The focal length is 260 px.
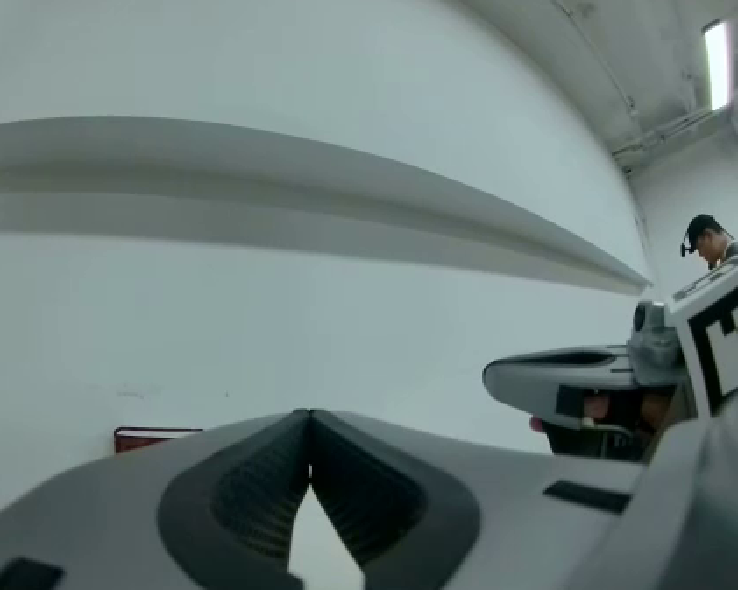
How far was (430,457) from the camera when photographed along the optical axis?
0.073 meters

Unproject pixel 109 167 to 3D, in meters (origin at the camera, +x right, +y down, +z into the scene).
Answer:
(-0.458, -0.236, 0.299)

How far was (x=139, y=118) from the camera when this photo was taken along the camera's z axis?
23.6 cm

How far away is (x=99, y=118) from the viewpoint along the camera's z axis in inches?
8.00

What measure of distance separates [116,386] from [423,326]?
0.640 m

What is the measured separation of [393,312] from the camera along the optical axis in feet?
1.969

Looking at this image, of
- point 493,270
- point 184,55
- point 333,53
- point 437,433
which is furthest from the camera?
point 493,270

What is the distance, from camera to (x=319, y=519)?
17.49 inches

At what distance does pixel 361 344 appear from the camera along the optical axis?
0.551m

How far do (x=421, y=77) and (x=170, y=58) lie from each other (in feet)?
1.835

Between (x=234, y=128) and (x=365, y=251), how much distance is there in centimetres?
35.7

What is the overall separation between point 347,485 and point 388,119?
55.2cm

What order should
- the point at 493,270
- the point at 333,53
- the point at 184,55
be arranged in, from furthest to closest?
1. the point at 493,270
2. the point at 333,53
3. the point at 184,55

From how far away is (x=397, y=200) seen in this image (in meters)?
0.608

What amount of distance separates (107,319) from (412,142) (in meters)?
0.648

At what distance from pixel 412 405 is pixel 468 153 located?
59.0 centimetres

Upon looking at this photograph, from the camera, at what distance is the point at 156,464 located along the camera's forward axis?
0.051 metres

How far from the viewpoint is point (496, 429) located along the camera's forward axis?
75.1 cm

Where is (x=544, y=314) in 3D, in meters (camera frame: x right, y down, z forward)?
(0.664, 0.077, 0.961)

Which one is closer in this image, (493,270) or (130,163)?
(130,163)

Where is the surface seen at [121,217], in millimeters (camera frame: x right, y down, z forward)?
(-427, -136, 322)

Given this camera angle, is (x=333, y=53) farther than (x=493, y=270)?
No

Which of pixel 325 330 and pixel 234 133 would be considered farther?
pixel 325 330
